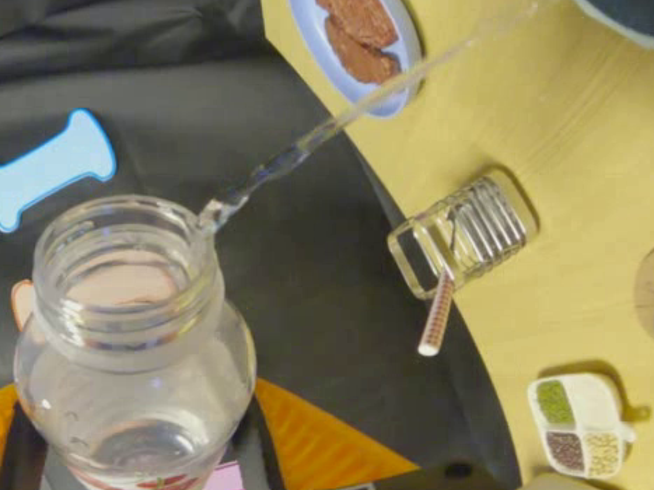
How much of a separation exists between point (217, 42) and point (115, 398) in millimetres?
827

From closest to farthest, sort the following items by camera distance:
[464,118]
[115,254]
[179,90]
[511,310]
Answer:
[115,254], [464,118], [511,310], [179,90]

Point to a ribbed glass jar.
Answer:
(464, 235)

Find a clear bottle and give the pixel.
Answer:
[135,342]

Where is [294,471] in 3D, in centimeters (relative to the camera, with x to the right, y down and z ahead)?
(-0.2, 6.1, 9.8)

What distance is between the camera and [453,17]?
0.298 metres

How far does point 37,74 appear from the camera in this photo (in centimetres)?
75.3

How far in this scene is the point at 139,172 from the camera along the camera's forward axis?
0.710m

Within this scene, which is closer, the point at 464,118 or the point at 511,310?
the point at 464,118

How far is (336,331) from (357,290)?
74 millimetres

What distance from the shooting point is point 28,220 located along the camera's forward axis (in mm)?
682

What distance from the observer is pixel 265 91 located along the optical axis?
0.741 metres

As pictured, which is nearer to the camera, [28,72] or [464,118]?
[464,118]

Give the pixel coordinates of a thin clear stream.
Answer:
(387, 90)

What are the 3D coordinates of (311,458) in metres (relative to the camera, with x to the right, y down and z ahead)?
(0.001, 0.060, 0.104)

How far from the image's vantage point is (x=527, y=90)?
0.918ft

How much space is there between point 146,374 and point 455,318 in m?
0.648

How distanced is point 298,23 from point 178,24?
0.418 m

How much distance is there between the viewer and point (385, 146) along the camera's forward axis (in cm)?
54.4

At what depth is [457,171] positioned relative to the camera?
16.83 inches
